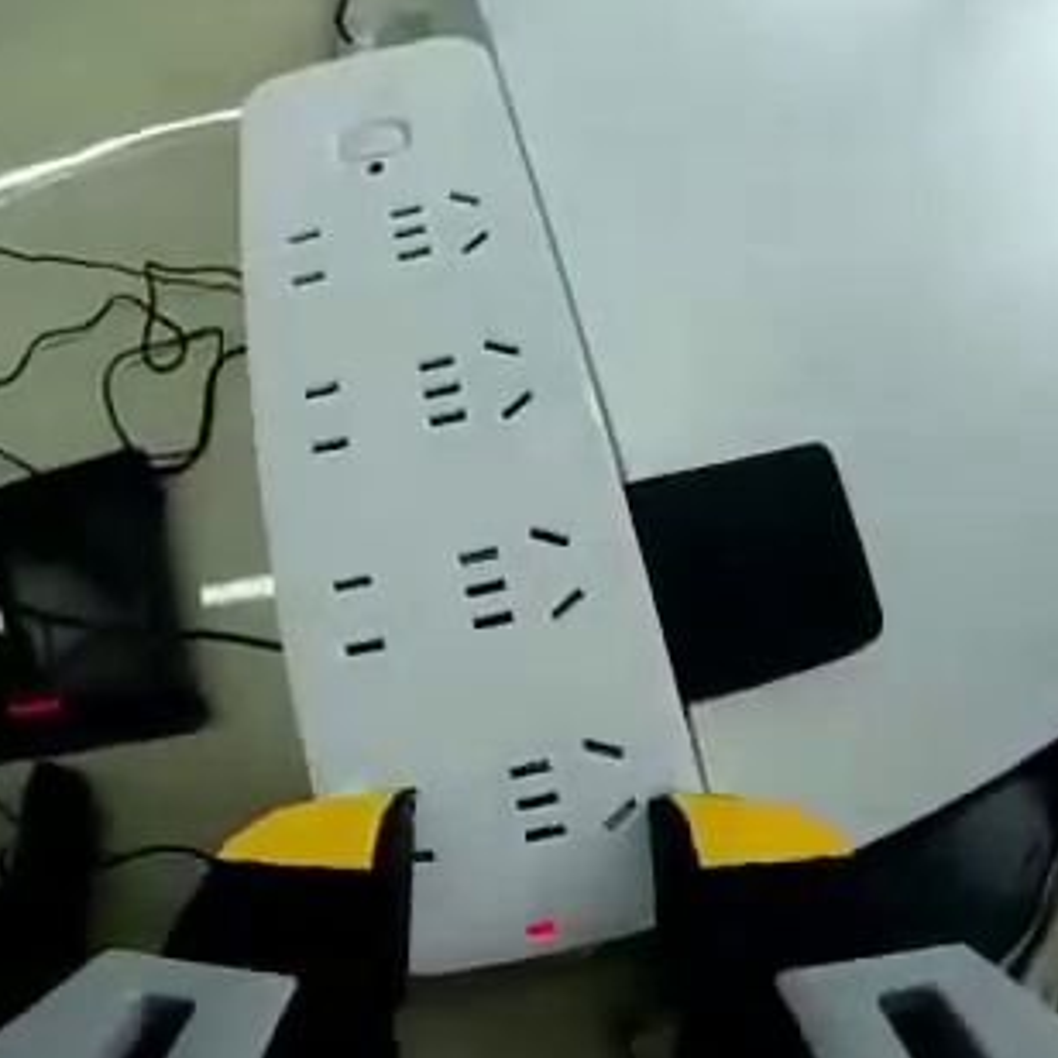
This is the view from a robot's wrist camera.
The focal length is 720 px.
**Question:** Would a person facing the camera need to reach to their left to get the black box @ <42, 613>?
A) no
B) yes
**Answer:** A

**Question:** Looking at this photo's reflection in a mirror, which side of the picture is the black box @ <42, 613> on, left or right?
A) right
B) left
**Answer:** A

